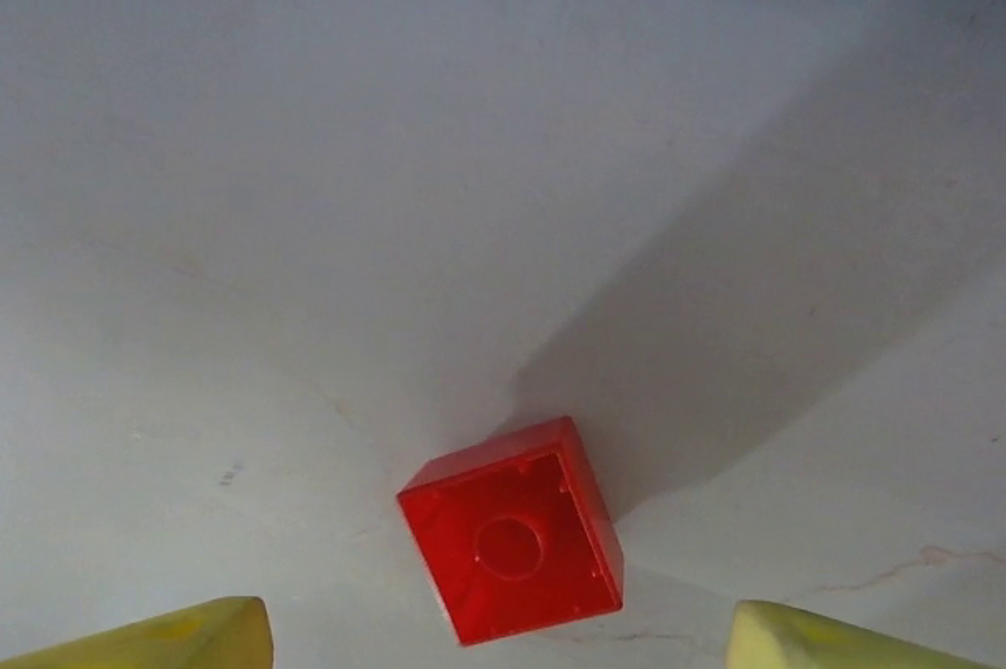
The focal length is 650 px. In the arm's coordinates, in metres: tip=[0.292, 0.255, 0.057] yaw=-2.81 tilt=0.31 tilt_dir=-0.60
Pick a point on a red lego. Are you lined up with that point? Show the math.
Red lego: at (506, 514)
Where the gripper would land: (522, 562)
Offset right in the picture ≈ -0.003 m
Offset up in the picture ≈ 0.009 m
Picture right, in the arm's axes = (cos(yaw), sin(yaw)) = (cos(-2.81), sin(-2.81)) = (-0.946, -0.326)
Picture up, in the arm's axes = (-sin(yaw), cos(yaw)) = (0.326, -0.946)
Move = offset right × picture right + offset up × picture up = -0.003 × (-0.946, -0.326) + 0.009 × (0.326, -0.946) = (0.006, -0.008) m
Goal = tip + move = (0.292, 0.255) + (0.006, -0.008) = (0.298, 0.247) m
Length of the move = √(0.006² + (-0.008)²) = 0.010 m
Lined up (within 0.02 m)? 0.010 < 0.02, so yes
